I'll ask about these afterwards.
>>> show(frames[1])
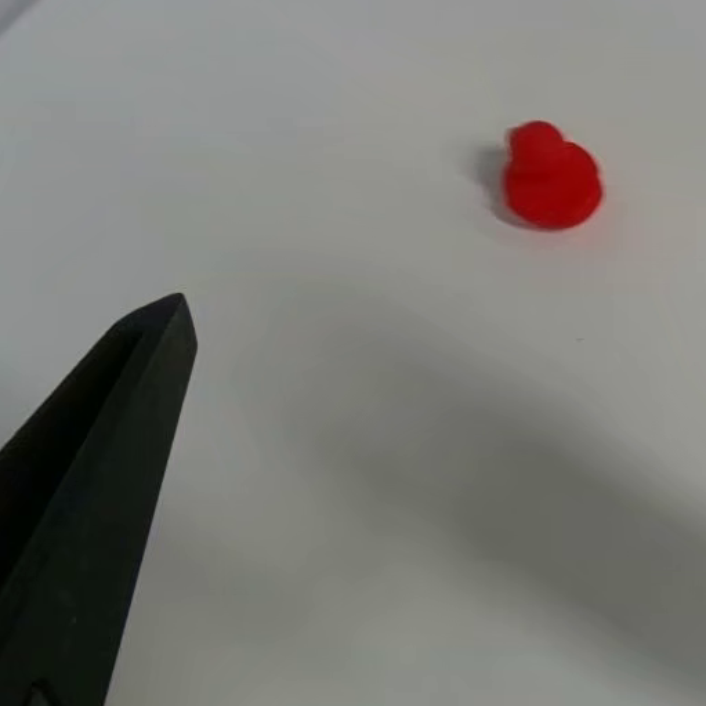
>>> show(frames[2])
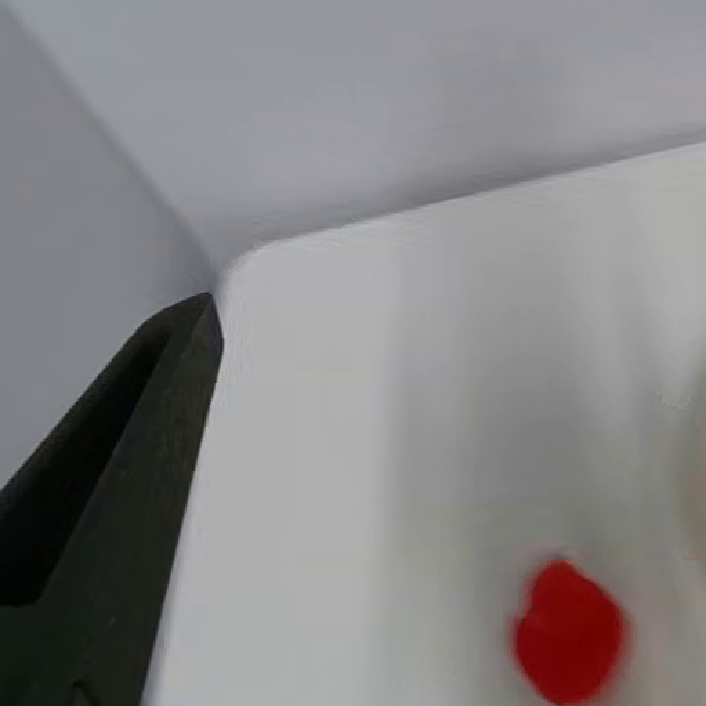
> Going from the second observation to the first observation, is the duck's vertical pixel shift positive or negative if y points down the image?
negative
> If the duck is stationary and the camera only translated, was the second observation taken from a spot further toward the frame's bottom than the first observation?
no
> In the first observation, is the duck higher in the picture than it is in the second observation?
yes
